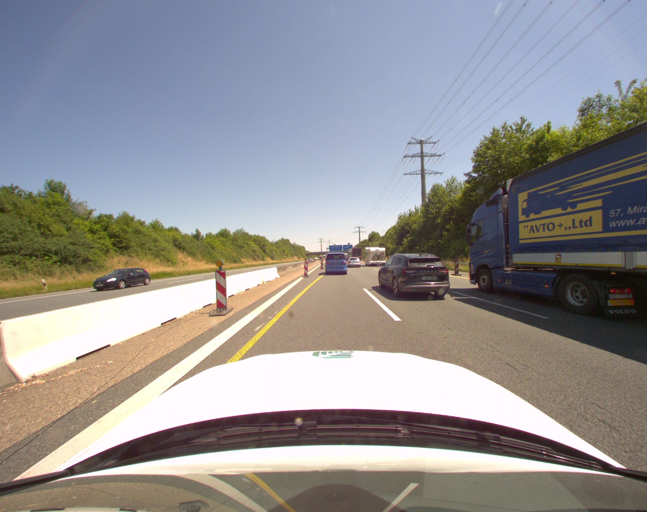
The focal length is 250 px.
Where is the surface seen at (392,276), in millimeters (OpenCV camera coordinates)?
(2689, 777, 9804)

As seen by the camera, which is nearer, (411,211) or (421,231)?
(421,231)

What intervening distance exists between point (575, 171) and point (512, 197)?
261 centimetres

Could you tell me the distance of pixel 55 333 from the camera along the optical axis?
3.93 metres

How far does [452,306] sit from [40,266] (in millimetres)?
32183

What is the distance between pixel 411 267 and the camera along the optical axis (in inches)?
333

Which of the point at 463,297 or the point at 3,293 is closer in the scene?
the point at 463,297

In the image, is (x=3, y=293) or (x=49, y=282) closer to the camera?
(x=3, y=293)

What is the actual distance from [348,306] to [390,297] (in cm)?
231

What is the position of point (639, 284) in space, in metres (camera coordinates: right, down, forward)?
(6.69, 0.59, 5.21)

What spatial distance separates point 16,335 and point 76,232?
3357cm

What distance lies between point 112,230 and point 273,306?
36.6m

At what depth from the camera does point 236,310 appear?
24.1 feet

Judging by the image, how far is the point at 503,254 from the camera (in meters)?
8.88

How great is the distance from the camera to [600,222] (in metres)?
5.57

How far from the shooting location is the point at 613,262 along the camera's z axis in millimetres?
5311

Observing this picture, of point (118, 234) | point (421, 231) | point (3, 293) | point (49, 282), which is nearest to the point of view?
point (3, 293)

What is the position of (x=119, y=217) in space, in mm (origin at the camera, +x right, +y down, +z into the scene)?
(-37917, -7138, 48150)

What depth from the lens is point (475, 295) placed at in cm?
914

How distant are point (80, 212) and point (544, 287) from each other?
177 ft

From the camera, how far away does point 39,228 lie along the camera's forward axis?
2525 centimetres

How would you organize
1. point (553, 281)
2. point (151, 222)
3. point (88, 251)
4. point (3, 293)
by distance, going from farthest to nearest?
point (151, 222) → point (88, 251) → point (3, 293) → point (553, 281)

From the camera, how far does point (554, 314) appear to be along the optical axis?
6.08 m
